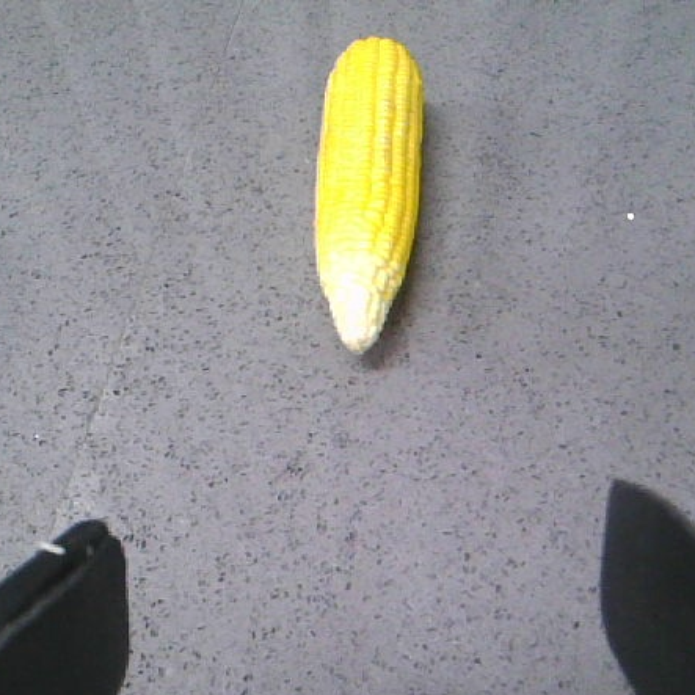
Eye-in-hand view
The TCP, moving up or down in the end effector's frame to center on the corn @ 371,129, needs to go 5 centimetres up.
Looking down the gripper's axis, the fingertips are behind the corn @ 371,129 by 27 centimetres.
